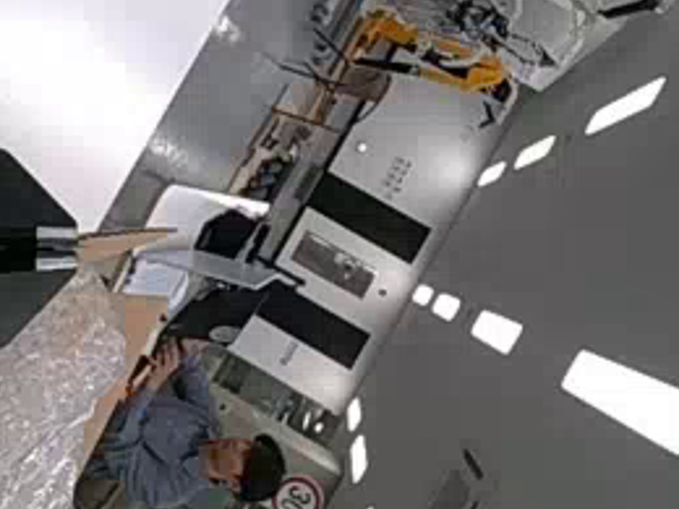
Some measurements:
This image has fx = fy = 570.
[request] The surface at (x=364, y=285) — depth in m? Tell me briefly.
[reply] 10.71m, roughly.
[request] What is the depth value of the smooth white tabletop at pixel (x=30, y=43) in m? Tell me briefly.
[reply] 0.36m or so.
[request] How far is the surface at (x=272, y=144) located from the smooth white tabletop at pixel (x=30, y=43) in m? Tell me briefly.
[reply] Close to 4.64m.
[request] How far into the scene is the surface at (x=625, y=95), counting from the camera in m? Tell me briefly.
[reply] 5.60m.
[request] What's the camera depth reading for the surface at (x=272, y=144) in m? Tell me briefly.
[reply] Somewhere near 4.91m.
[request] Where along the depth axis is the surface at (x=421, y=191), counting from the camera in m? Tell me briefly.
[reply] 10.61m or so.
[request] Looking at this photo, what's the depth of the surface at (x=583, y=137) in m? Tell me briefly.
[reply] Approximately 6.11m.
